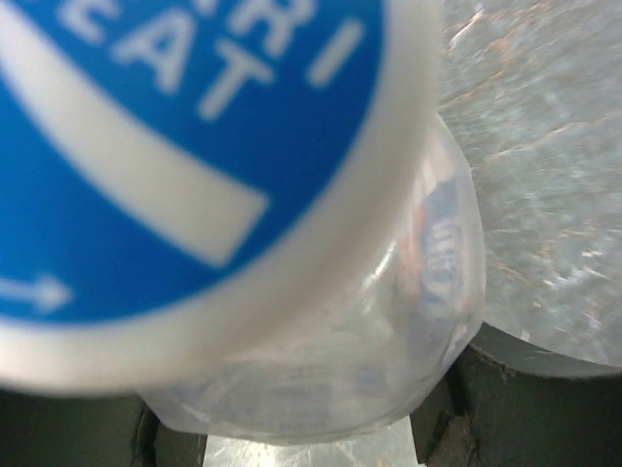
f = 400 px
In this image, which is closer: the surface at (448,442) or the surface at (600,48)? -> the surface at (448,442)
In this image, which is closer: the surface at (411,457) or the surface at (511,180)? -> the surface at (411,457)
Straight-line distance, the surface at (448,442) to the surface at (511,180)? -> about 226 mm
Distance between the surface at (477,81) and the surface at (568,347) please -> about 182 mm
